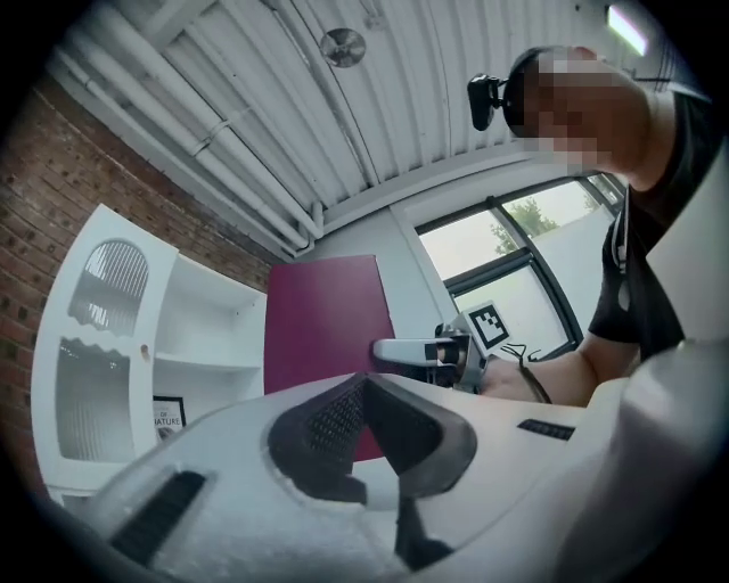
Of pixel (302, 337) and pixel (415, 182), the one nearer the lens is pixel (302, 337).
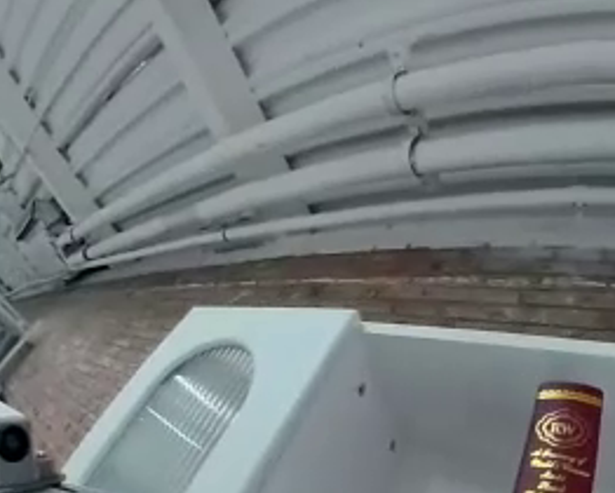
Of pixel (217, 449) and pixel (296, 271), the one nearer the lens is pixel (217, 449).
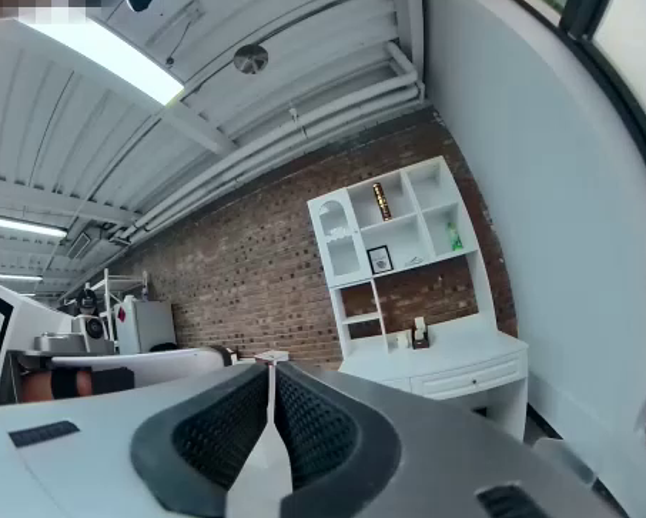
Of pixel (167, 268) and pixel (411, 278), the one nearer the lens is pixel (411, 278).
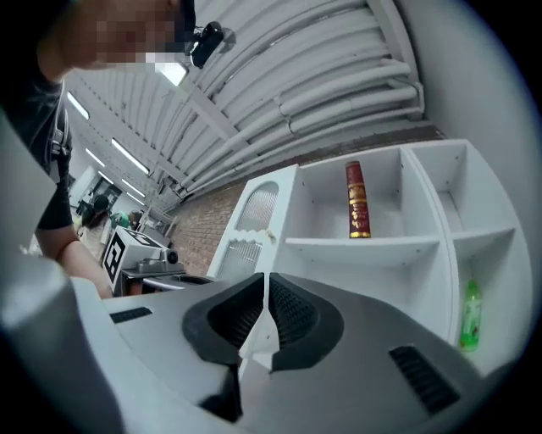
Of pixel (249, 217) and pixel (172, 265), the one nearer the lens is pixel (172, 265).
